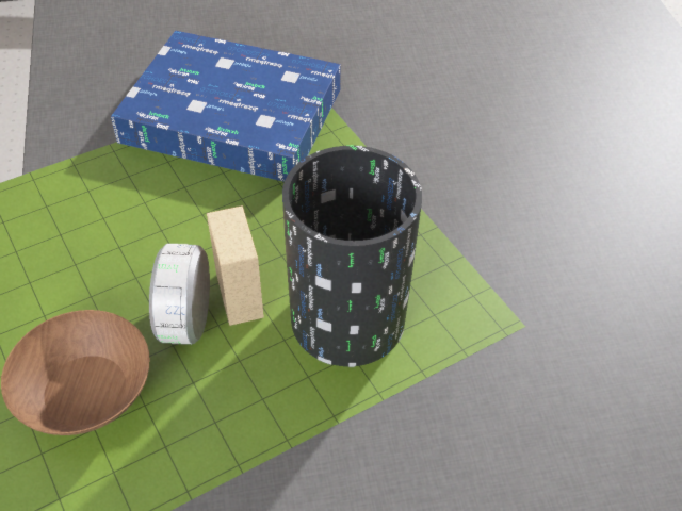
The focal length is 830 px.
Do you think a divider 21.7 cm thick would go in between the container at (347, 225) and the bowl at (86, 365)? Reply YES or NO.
NO
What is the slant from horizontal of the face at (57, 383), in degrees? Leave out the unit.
0
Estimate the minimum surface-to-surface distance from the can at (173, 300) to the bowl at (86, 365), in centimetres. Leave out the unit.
0.8
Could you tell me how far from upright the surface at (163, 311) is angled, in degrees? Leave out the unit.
32
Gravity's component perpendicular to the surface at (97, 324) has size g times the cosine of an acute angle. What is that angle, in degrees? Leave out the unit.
58
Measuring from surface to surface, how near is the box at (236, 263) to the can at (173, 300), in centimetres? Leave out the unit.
0.6
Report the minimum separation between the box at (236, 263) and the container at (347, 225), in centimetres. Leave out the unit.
2.4
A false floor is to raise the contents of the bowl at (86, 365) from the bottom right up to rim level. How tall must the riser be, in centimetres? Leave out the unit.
3.3
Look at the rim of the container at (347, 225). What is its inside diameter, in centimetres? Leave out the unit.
9.6
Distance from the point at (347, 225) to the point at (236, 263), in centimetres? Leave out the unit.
10.7
